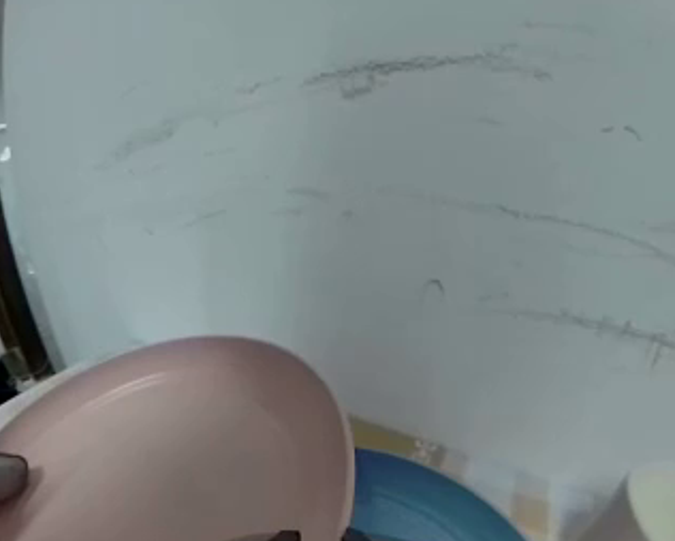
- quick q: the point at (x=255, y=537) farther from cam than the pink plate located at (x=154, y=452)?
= no
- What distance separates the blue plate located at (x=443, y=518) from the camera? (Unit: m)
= 0.146
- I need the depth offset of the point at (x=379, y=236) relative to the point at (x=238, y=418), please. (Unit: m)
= 0.086
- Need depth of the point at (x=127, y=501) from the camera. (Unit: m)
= 0.119
